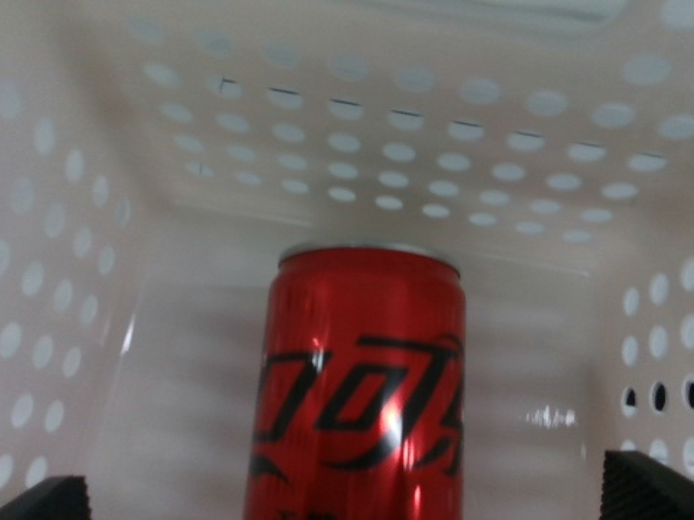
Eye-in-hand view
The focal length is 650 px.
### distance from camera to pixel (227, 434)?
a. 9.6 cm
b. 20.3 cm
b. 20.3 cm

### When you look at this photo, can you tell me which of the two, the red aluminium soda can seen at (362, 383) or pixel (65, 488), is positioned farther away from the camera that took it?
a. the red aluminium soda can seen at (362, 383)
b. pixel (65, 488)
a. the red aluminium soda can seen at (362, 383)

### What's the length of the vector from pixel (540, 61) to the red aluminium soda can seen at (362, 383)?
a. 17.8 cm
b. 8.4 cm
b. 8.4 cm

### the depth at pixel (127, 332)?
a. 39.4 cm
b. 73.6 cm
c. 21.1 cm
c. 21.1 cm

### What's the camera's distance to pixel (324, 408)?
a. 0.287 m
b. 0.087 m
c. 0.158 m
c. 0.158 m

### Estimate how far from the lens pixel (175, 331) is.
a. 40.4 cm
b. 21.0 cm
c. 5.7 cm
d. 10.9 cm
b. 21.0 cm

